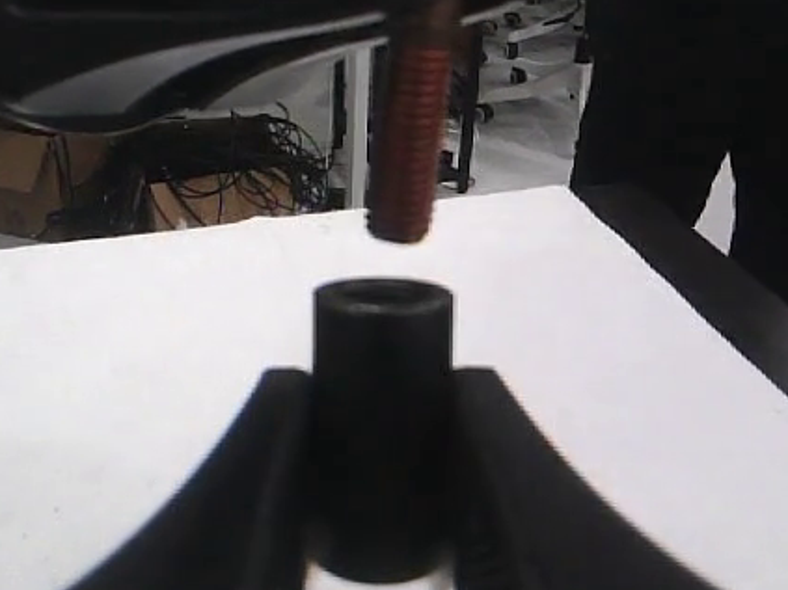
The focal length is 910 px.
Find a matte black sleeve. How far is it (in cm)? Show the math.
Location: (382, 341)
Edge pixels: (377, 280), (377, 583)
Apparent size = 583 - 280 = 303 px
Actual size ~ 3.5 cm
Depth = focal length * actual size / apparent size = 910 * 3.5 / 303 = 10.5 cm
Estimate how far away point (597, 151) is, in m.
1.03
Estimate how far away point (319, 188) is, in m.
2.15
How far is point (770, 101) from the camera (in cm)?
95.4
